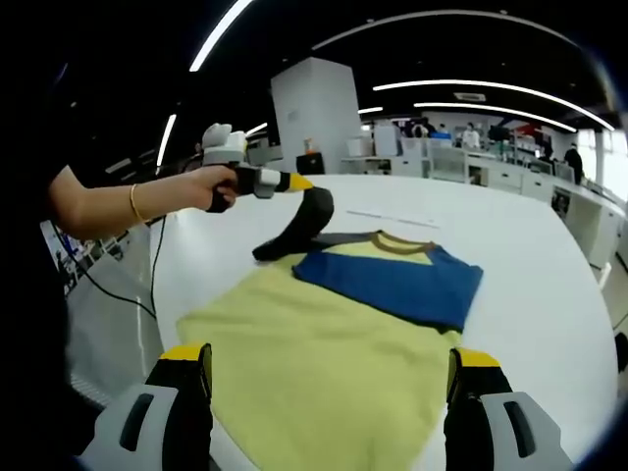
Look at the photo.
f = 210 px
Distance of the yellow T-shirt at (324,343) from the lens (cm)?
The camera is 22.9 centimeters from the yellow T-shirt at (324,343).
Checking: how far is the dark sleeve at (299,221) from my camera right now (cm)?
I'd estimate 36.7 centimeters.
which of the spot at (297,126) and the brown collar at (397,242) does the camera see from farther away
The spot at (297,126), by depth.
